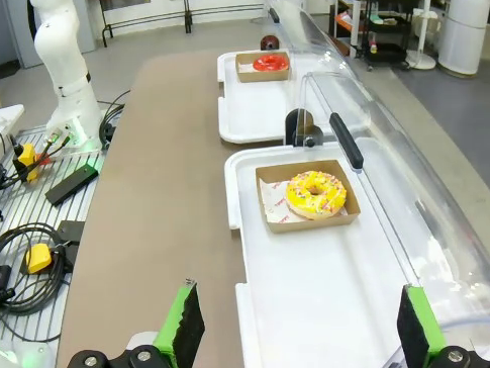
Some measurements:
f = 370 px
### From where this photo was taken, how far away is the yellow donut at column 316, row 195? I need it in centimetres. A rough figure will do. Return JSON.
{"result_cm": 57}

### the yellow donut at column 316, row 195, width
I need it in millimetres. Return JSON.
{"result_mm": 91}

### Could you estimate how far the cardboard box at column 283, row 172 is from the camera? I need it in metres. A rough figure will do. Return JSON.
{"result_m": 0.62}

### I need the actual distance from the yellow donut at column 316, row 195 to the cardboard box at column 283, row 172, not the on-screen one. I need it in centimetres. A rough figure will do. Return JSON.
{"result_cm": 8}

